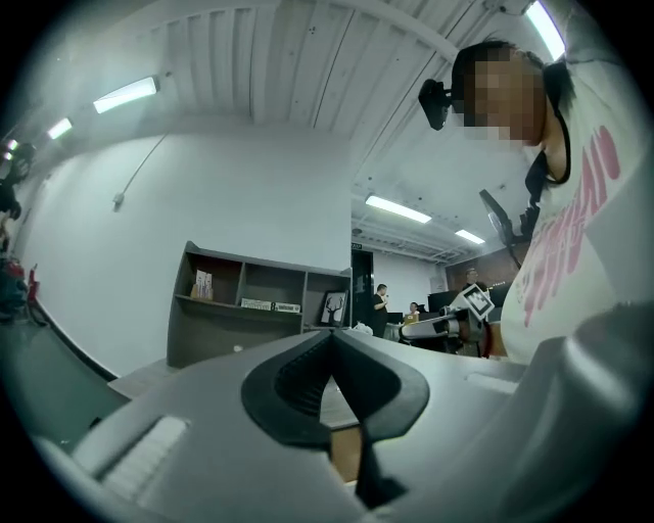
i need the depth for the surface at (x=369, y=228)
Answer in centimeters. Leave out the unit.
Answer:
318.7
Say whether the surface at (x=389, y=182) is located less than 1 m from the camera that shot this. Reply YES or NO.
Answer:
NO
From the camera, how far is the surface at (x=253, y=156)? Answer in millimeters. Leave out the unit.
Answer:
1058
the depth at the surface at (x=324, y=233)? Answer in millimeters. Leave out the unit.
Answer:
1033
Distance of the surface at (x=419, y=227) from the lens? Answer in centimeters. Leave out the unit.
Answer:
316.8
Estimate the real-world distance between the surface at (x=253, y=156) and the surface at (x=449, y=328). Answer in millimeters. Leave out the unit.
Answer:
1505
